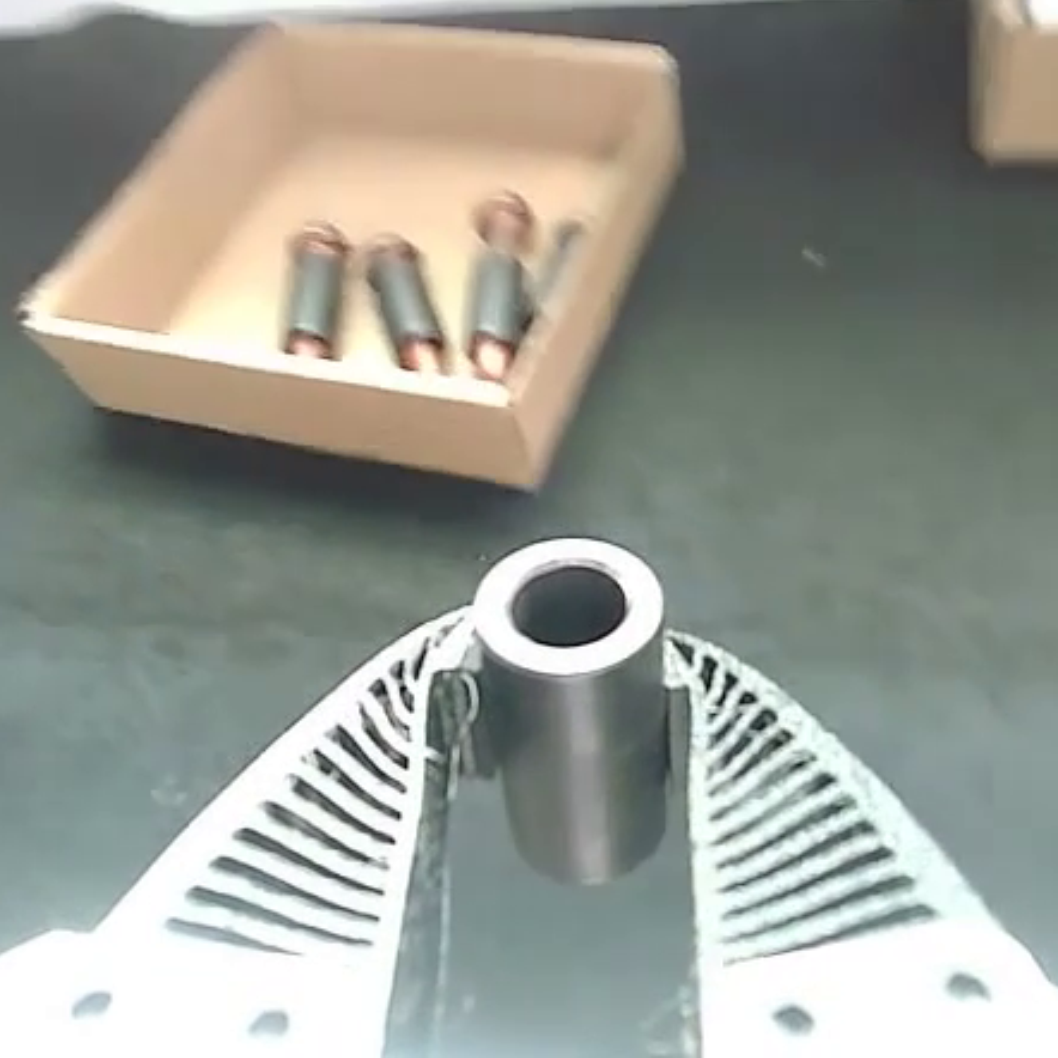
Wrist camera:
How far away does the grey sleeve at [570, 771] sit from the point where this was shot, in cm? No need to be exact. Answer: 12
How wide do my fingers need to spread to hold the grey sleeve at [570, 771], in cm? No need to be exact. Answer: 2
